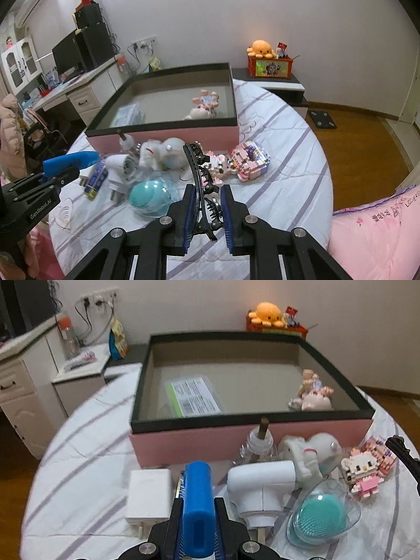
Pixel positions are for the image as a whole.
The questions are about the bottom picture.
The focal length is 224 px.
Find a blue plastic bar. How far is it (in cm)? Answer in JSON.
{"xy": [197, 513], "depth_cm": 9.4}
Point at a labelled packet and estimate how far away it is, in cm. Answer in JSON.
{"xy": [193, 397], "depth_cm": 24.8}
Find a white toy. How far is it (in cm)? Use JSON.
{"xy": [313, 448], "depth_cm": 18.9}
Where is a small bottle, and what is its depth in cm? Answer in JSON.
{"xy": [255, 444], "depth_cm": 18.4}
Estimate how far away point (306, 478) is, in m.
0.18
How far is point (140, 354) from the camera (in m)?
1.13
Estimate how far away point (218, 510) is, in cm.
10.2
